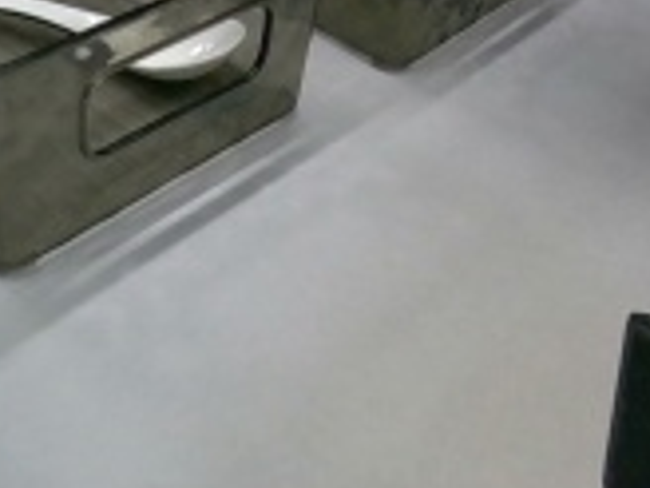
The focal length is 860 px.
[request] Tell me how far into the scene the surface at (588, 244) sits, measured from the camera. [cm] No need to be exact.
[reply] Depth: 33 centimetres.
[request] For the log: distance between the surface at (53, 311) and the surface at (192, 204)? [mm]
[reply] I'd say 68 millimetres.
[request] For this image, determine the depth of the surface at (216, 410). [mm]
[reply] Approximately 246 millimetres.
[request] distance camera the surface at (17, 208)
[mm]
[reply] It's about 251 millimetres away.
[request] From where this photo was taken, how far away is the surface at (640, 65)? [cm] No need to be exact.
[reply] The camera is 43 centimetres from the surface at (640, 65).
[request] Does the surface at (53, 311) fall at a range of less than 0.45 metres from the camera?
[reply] Yes.
